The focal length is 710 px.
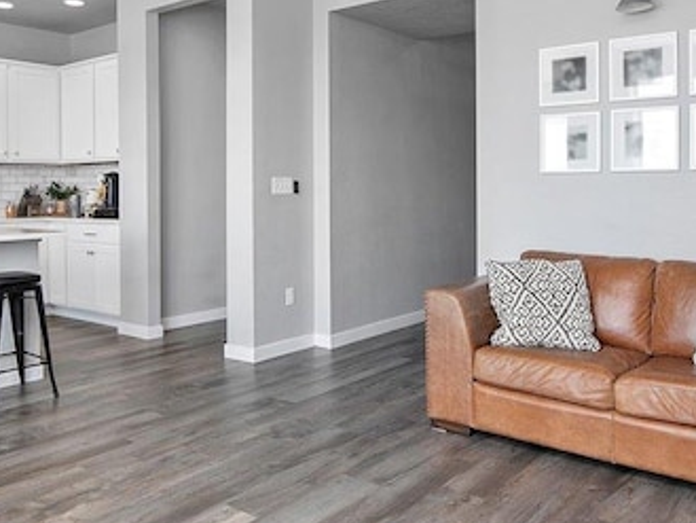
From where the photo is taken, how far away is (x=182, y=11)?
19.3 ft

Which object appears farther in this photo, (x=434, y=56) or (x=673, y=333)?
(x=434, y=56)

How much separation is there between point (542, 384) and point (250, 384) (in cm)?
184

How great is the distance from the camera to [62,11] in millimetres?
6350

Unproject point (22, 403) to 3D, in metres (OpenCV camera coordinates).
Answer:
(-1.83, 0.79, 3.97)

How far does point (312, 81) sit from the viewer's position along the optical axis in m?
5.27

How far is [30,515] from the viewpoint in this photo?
2.64m

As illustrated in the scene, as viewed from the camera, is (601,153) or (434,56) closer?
(601,153)

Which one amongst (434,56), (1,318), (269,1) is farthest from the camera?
(434,56)

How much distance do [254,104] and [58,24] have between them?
3.39 meters

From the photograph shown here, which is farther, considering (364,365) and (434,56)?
(434,56)

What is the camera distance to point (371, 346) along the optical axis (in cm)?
545

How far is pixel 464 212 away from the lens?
22.4 feet

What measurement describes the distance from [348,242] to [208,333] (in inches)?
56.0

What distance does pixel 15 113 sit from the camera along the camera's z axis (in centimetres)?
653

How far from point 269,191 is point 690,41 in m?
2.72

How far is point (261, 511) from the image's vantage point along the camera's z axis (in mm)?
2728

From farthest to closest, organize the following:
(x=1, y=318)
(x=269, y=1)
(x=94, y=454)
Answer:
1. (x=269, y=1)
2. (x=1, y=318)
3. (x=94, y=454)

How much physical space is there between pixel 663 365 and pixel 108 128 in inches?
196

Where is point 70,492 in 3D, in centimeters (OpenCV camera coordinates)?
(-110, 90, 284)

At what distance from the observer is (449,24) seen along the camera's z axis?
561 centimetres

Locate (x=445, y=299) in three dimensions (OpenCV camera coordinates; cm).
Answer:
(46, 18, 354)

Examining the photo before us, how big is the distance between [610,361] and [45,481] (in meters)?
2.45
